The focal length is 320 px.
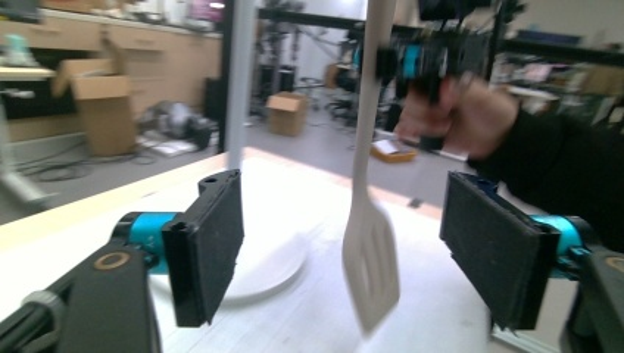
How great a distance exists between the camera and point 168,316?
0.309m

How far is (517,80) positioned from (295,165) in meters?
4.850

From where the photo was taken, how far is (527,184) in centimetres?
31.8

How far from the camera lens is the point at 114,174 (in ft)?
6.141

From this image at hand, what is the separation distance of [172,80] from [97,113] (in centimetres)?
107.3

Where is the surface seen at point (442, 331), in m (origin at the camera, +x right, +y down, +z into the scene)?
(0.141, 0.169, 0.345)

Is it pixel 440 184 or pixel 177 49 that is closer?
pixel 440 184

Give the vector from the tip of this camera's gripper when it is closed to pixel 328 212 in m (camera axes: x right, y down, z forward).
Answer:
(0.019, 0.055, 0.436)

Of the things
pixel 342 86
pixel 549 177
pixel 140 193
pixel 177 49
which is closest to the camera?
pixel 549 177

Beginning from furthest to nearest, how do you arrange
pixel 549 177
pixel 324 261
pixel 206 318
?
pixel 324 261 → pixel 549 177 → pixel 206 318

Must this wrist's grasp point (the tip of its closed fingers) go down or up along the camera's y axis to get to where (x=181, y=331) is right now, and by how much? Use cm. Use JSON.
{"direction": "down", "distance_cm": 13.8}

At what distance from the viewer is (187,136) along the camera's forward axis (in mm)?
2472

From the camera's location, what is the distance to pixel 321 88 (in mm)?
4289

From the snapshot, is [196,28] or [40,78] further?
[196,28]

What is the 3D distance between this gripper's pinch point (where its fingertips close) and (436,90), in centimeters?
18.5

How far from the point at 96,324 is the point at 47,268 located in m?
0.396

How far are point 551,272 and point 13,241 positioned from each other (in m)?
0.505

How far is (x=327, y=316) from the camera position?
0.339 m

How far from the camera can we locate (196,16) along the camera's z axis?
3236 millimetres

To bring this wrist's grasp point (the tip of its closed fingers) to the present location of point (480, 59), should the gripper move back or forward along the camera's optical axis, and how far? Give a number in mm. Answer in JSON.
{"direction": "forward", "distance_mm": 139}

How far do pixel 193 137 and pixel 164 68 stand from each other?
82.8 cm

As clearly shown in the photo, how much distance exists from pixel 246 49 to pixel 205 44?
3.196m

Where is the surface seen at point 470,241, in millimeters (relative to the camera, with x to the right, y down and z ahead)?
(44, 18, 88)

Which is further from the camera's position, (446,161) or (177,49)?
(446,161)

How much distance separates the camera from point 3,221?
134.7cm

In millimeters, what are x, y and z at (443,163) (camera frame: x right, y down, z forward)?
(1295, -122, 3141)

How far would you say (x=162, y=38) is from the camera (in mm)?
2700
